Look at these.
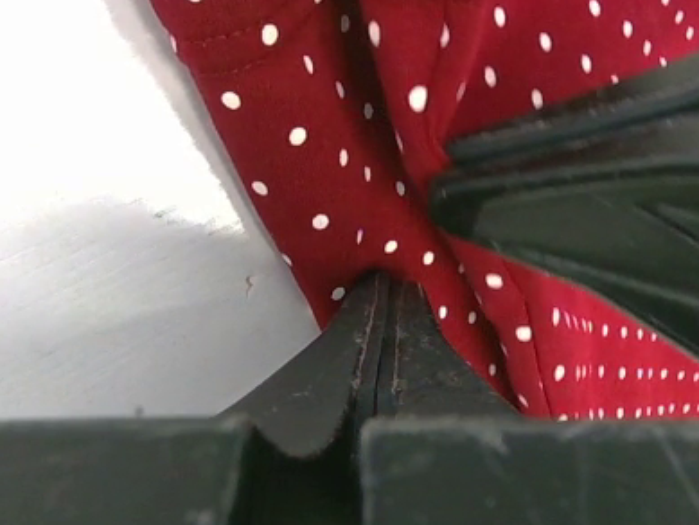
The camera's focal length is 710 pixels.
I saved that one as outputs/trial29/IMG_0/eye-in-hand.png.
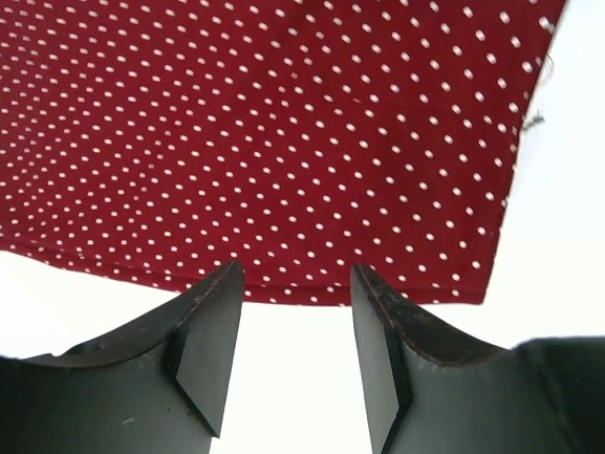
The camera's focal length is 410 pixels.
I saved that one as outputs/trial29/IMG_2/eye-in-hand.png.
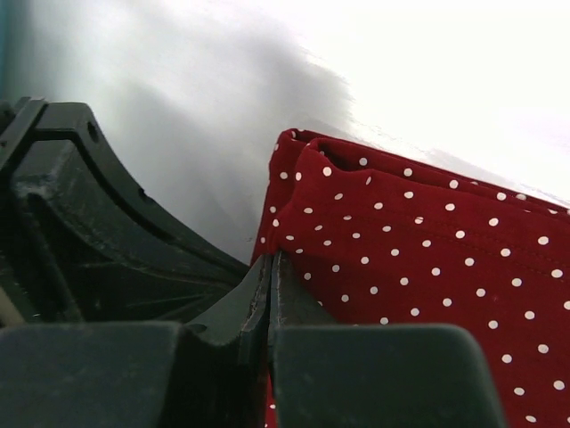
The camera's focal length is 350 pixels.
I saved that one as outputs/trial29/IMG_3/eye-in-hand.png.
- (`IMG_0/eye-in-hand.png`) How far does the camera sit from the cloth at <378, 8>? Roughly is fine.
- The scene depth at the cloth at <378, 8> is 0.11 m.
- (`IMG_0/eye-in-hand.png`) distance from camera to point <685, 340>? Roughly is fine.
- Seen from the camera, point <685, 340> lies at a depth of 0.11 m.
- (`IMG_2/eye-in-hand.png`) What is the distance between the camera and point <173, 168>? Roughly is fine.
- The distance from the camera to point <173, 168> is 0.28 m.
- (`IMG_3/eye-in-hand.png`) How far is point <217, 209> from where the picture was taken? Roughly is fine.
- Relative to the camera, point <217, 209> sits at a depth of 0.18 m.
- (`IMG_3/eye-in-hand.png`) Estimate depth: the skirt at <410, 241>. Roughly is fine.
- The camera's distance to the skirt at <410, 241> comes out to 0.13 m.
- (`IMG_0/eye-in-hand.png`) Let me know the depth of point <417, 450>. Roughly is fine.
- The camera sees point <417, 450> at a depth of 0.03 m.
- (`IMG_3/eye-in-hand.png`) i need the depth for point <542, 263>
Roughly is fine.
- Seen from the camera, point <542, 263> lies at a depth of 0.12 m.
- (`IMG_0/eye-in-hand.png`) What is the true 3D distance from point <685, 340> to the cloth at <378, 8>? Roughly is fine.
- Going straight from point <685, 340> to the cloth at <378, 8> covers 0.07 m.
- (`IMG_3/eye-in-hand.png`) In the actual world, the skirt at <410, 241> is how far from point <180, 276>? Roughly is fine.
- Between the skirt at <410, 241> and point <180, 276>, the distance is 0.09 m.
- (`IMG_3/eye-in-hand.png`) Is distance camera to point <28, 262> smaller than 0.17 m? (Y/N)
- Y
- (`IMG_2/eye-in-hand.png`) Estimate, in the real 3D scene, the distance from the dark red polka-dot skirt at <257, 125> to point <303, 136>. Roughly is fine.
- The Euclidean distance from the dark red polka-dot skirt at <257, 125> to point <303, 136> measures 0.03 m.
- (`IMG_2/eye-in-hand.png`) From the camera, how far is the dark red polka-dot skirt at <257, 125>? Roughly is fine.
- The depth of the dark red polka-dot skirt at <257, 125> is 0.25 m.
